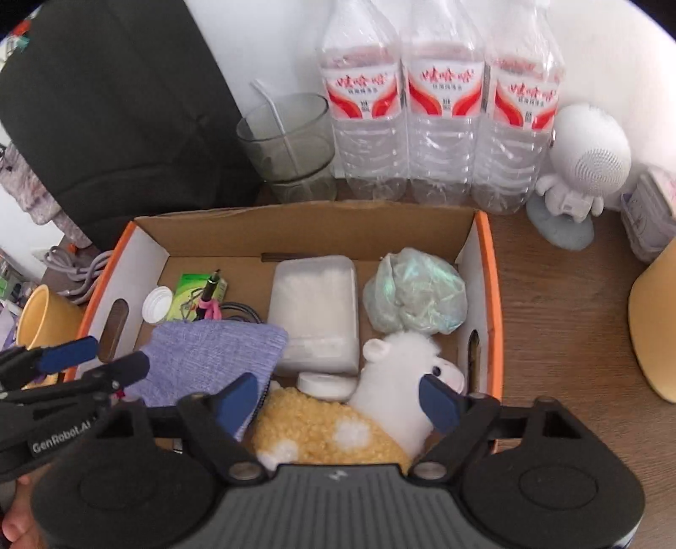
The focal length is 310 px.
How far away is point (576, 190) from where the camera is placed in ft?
0.70

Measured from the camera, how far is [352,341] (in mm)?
208

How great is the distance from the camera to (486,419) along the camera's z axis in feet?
0.25

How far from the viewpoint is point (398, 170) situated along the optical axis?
26.3 centimetres

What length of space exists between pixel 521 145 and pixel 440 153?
0.07 meters

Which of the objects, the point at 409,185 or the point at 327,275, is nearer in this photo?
the point at 327,275

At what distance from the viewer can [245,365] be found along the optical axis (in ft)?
0.63

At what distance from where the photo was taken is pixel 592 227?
25.2 centimetres

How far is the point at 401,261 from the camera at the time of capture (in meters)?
0.20

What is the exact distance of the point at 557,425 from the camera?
0.07 meters

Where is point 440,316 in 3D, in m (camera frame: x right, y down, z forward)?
(0.066, 0.008, 0.197)

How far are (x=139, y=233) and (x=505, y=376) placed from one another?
37.4 cm

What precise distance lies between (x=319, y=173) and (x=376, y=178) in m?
0.05

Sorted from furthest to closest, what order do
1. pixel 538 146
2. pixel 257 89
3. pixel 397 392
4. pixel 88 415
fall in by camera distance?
pixel 257 89 → pixel 538 146 → pixel 397 392 → pixel 88 415

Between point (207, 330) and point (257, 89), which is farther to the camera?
point (257, 89)

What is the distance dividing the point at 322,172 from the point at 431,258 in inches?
5.76

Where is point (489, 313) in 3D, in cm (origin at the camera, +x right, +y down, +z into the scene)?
(8.8, 0.5, 16.9)

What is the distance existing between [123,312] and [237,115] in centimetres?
23.9

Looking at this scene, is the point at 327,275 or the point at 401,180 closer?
the point at 327,275

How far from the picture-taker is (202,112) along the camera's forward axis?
22.7 centimetres

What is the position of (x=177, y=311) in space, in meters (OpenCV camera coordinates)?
(-0.153, 0.007, 0.269)

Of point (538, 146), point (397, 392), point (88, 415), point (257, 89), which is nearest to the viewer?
point (88, 415)

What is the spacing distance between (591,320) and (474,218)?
6.00 inches
